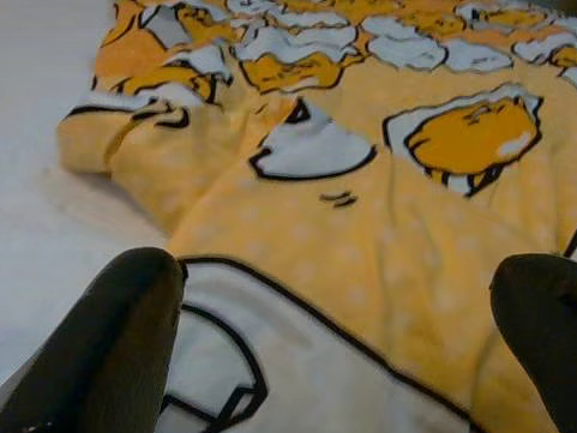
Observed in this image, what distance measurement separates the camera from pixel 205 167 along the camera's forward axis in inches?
12.54

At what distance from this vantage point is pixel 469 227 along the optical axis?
11.97 inches

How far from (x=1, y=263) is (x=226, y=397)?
0.551ft

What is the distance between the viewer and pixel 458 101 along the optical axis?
1.637 ft

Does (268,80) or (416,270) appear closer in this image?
(416,270)

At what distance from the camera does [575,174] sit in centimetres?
38.3

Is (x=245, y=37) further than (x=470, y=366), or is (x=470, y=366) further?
(x=245, y=37)

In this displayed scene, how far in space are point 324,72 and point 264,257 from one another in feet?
1.16

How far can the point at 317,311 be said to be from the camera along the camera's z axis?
0.835 ft

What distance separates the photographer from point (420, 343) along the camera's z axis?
0.25m

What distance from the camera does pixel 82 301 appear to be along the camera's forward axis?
7.5cm

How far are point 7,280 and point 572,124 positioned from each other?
0.49m

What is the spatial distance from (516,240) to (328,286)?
0.14m

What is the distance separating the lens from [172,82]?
1.444ft

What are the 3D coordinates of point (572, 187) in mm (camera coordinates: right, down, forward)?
(223, -22, 370)

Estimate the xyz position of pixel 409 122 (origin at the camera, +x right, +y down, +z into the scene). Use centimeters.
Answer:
(11.4, -8.8, 45.6)

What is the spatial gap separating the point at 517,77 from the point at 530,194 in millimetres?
267

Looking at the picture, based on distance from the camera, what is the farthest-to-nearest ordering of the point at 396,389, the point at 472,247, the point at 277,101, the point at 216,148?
the point at 277,101
the point at 216,148
the point at 472,247
the point at 396,389

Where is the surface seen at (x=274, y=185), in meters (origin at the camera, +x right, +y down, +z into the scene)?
(-0.009, -0.019, 0.309)

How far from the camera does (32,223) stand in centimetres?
32.9

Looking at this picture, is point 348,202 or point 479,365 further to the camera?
point 348,202

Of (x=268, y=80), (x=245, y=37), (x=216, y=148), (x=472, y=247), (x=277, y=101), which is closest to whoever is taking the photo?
(x=472, y=247)

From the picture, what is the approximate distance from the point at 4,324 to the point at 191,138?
158mm
